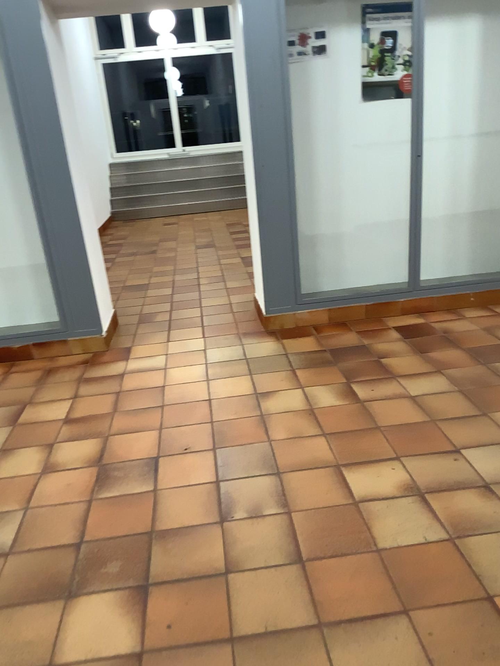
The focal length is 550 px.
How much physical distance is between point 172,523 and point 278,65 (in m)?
2.84

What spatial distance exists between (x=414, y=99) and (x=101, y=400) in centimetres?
267

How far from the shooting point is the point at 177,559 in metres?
1.85

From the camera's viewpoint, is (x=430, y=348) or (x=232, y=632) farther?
(x=430, y=348)

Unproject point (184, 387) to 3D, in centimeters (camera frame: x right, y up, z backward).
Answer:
(-36, -35, -310)

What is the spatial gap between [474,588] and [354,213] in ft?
9.64

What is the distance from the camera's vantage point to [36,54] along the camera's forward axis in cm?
317

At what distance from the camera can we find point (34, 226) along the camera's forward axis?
3.78m

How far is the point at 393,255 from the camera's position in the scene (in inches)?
164

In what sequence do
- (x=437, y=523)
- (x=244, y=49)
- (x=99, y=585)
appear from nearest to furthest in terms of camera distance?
(x=99, y=585) < (x=437, y=523) < (x=244, y=49)

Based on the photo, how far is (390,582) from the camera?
168 centimetres

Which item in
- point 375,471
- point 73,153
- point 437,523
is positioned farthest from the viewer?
point 73,153

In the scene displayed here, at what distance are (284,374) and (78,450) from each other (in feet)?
3.89

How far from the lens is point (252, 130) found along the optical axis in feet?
11.3

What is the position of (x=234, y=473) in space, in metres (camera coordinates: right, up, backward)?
(-0.06, -0.61, -2.29)

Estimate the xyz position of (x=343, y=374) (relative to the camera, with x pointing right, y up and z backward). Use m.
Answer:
(0.53, -0.27, -3.06)

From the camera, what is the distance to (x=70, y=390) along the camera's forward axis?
3191mm

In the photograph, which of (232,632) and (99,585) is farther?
(99,585)

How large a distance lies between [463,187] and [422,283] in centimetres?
77

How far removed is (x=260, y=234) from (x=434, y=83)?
64.3 inches

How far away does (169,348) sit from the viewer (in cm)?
368

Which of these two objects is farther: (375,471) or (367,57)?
(367,57)

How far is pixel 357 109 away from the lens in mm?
3855
